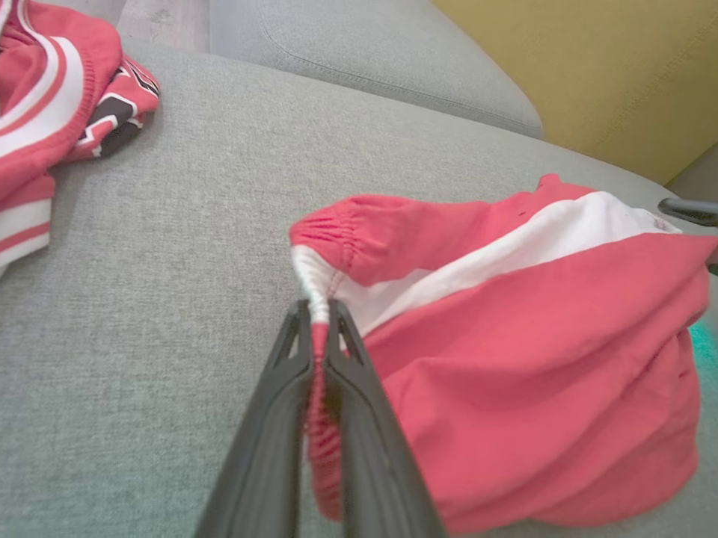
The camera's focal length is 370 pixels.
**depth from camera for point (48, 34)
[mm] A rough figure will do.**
185 mm

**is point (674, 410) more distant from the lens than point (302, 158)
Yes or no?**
No

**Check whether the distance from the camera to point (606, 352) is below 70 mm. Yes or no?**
No

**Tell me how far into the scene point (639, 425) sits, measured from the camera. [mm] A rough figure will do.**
158 mm

